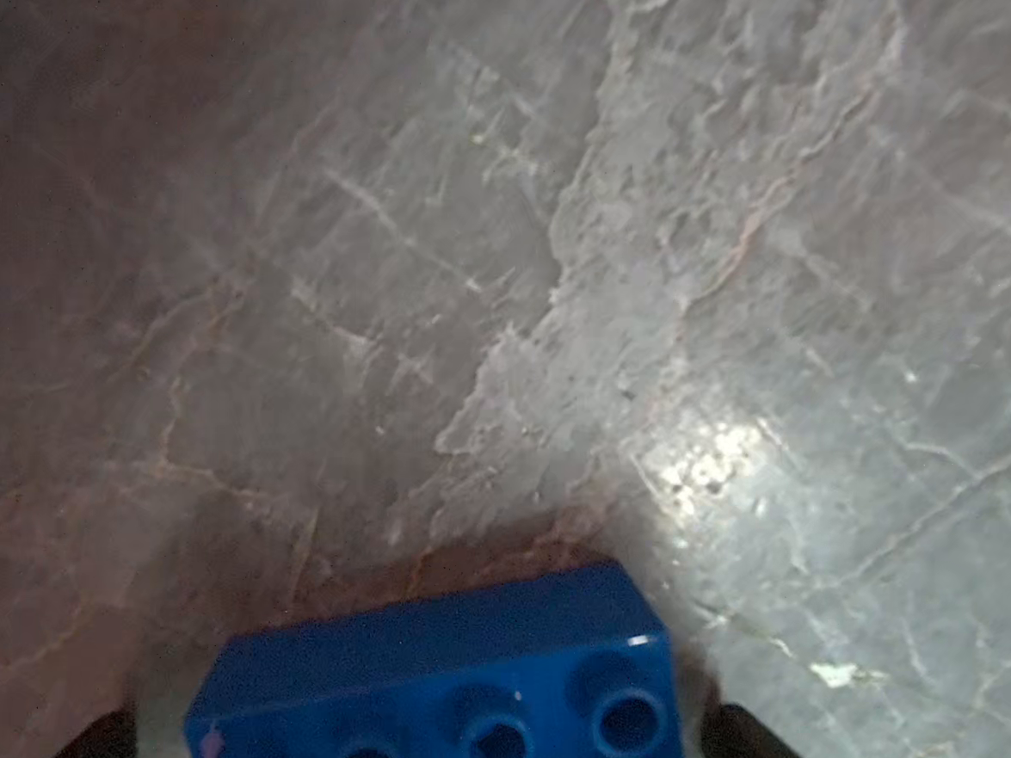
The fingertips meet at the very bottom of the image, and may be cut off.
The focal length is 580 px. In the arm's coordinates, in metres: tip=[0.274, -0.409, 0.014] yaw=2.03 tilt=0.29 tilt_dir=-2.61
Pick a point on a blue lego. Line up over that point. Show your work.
Blue lego: pixel (451, 741)
Where the gripper would land: (413, 748)
Offset right in the picture ≈ 0.005 m
Offset up in the picture ≈ 0.014 m
Picture right, in the arm's axes = (cos(yaw), sin(yaw)) = (cos(2.03), sin(2.03)) = (-0.443, 0.896)
Picture up, in the arm's axes = (-sin(yaw), cos(yaw)) = (-0.896, -0.443)
Move = offset right · picture right + offset up · picture up = 0.005 · (-0.443, 0.896) + 0.014 · (-0.896, -0.443) = (-0.015, -0.002) m
New position = tip + move = (0.274, -0.409) + (-0.015, -0.002) = (0.259, -0.411) m
Length of the move = √((-0.015)² + (-0.002)²) = 0.015 m
Already lined up (within 0.02 m)? 0.015 < 0.02, so yes
